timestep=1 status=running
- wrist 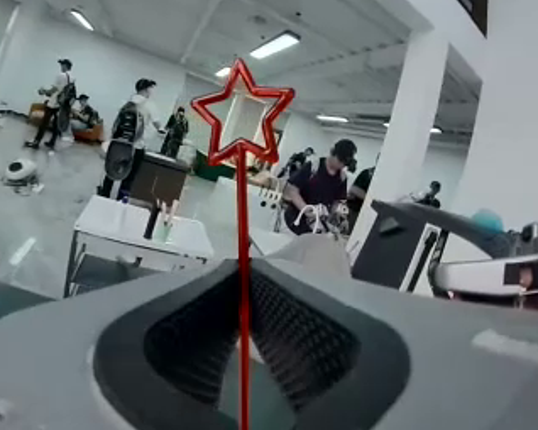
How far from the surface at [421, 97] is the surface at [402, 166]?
Close to 53cm.
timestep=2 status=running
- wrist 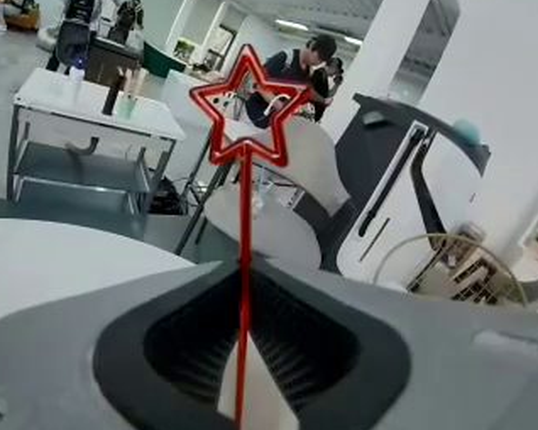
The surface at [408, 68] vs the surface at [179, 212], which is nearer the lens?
Should be the surface at [179, 212].
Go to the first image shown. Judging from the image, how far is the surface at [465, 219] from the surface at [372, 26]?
roughly 217cm
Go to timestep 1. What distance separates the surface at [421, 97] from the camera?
About 159cm from the camera.
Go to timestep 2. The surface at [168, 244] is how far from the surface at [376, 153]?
Roughly 108cm.
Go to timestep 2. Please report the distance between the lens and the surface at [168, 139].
106cm from the camera.
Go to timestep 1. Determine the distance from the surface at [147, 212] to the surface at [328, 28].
It's about 268cm.
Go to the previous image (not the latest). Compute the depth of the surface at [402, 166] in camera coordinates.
Depth: 172cm.
